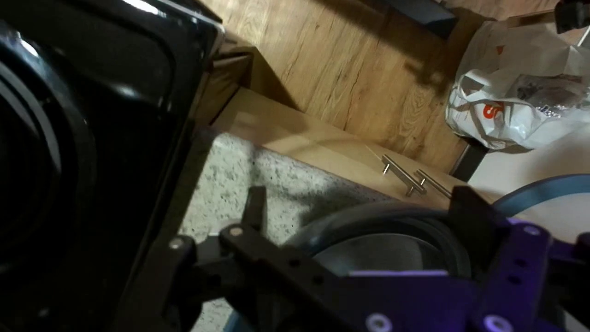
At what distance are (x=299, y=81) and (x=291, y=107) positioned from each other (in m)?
0.09

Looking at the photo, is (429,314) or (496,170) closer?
(429,314)

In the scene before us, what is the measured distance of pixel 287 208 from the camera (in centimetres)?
37.0

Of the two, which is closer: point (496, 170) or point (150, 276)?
point (150, 276)

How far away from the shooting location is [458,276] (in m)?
0.32

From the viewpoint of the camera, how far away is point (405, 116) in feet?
4.07

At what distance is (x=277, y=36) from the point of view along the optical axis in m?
1.11

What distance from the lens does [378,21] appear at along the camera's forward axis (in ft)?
3.69

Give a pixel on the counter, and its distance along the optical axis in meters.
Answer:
(272,171), 0.357 meters

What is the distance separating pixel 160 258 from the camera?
10.0 centimetres

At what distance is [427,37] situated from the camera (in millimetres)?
1151

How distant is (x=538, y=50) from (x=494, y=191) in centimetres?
46.1

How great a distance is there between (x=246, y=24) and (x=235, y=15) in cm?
4.3

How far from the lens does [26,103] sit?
9.99 inches

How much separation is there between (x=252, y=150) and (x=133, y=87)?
0.415 feet

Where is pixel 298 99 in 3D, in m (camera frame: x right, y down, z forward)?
(0.004, -0.235, 1.185)

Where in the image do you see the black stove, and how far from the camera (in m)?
(115, 139), 0.279 m

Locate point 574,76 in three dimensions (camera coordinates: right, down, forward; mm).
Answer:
(668, -217, 818)

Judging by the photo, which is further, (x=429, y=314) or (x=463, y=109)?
(x=463, y=109)
